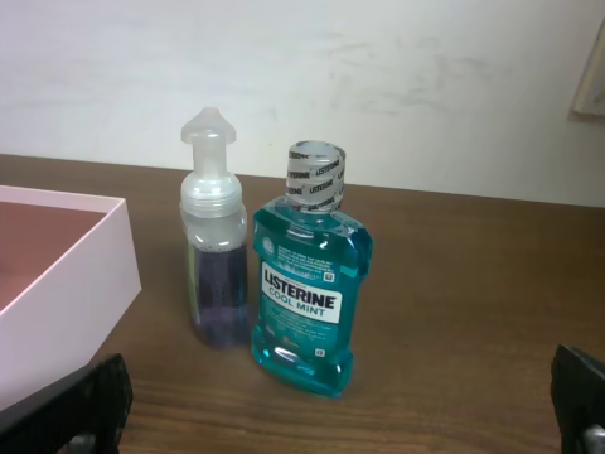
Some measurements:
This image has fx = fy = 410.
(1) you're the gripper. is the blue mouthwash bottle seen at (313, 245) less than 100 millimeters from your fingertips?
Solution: no
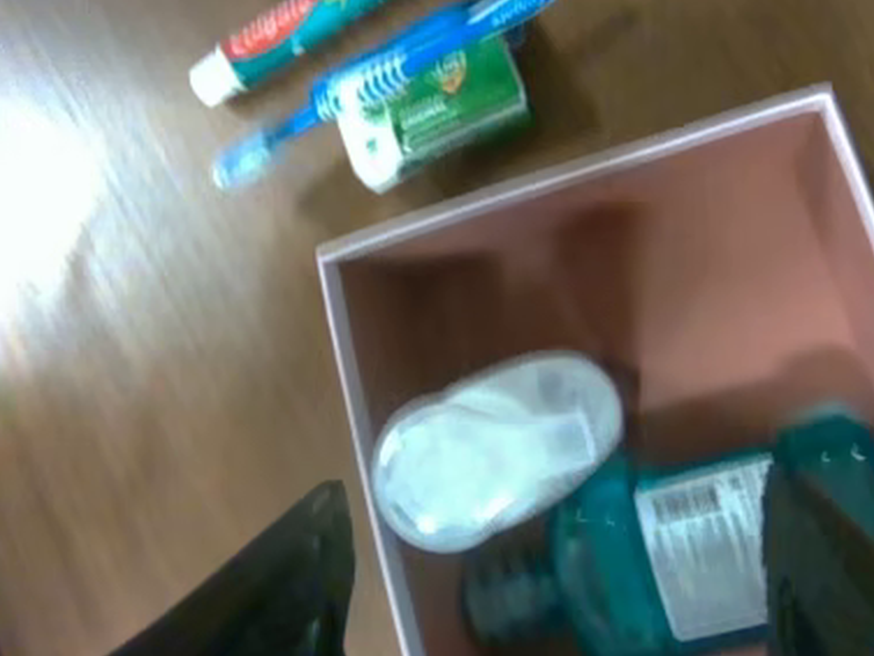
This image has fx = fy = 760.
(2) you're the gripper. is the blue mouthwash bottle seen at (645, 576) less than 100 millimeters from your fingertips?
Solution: no
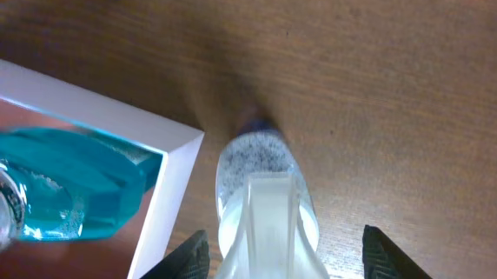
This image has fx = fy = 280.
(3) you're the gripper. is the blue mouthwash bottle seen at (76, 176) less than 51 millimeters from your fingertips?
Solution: no
